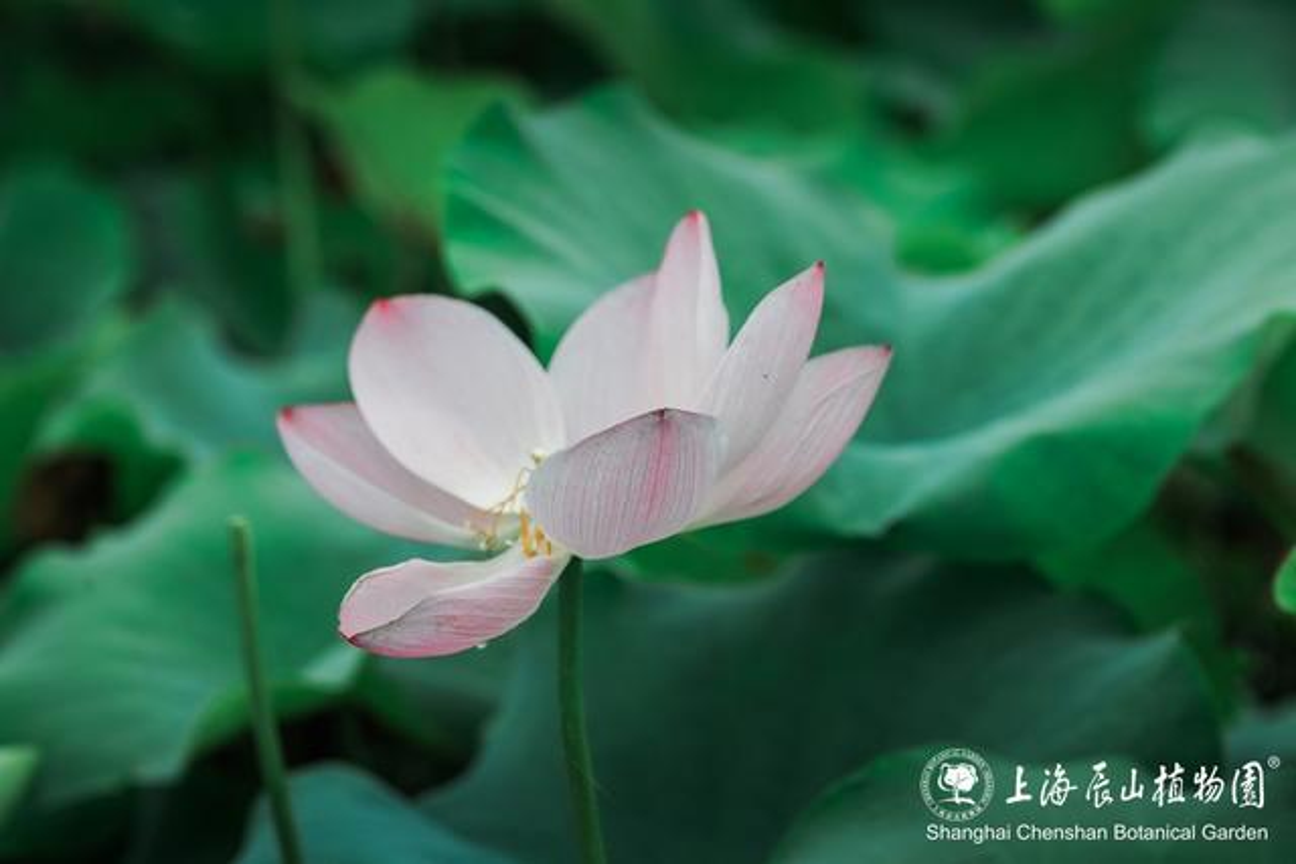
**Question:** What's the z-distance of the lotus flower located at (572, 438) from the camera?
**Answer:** 1.001 metres.

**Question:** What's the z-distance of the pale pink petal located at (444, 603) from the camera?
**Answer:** 0.869 metres.

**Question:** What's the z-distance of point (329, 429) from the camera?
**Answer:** 0.983 metres.

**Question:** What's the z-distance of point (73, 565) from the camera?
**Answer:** 1.410 metres.

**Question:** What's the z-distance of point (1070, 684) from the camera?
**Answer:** 1.142 metres.

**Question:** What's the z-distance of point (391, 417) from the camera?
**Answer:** 0.971 metres.

